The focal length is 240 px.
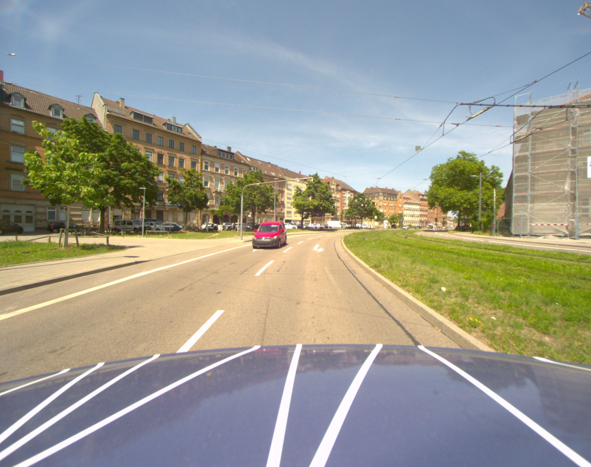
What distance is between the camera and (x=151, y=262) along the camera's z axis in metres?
11.0

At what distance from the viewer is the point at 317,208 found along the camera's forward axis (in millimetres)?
55954

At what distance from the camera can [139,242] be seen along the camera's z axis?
18.5m

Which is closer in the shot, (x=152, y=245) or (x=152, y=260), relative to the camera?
(x=152, y=260)

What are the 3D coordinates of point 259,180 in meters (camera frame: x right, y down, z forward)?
(-6.47, -9.44, 42.28)

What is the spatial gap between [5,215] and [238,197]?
29378 millimetres

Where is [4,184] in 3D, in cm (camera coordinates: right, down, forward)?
(-3623, -613, 2997)

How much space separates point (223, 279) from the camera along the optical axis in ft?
24.4

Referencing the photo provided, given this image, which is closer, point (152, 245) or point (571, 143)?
point (152, 245)

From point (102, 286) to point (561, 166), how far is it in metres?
36.1

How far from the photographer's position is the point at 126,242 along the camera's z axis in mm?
18604

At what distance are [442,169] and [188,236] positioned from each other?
5240 centimetres

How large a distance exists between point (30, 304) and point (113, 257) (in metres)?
6.60

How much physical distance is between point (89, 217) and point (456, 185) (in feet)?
221

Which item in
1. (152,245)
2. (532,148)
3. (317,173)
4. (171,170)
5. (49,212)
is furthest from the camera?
(317,173)

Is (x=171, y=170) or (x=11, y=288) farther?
(x=171, y=170)

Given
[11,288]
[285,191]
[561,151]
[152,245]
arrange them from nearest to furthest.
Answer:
[11,288] → [152,245] → [561,151] → [285,191]

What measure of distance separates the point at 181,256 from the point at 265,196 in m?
27.4

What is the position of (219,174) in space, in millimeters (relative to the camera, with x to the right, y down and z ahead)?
(-17137, -13247, 53152)

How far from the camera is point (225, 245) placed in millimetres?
19127

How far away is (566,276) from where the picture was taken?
6.99m

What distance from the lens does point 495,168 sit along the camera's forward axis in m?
47.2

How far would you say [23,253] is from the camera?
38.3ft
